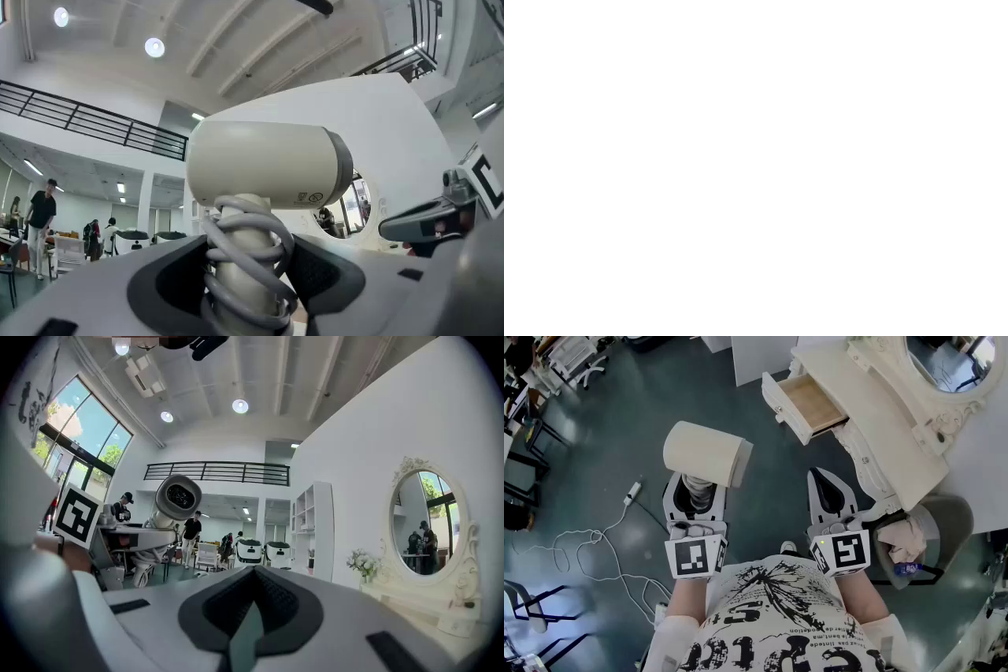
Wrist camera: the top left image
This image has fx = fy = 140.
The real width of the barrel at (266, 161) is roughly 5.2 cm.
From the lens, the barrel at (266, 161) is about 7.8 cm away.
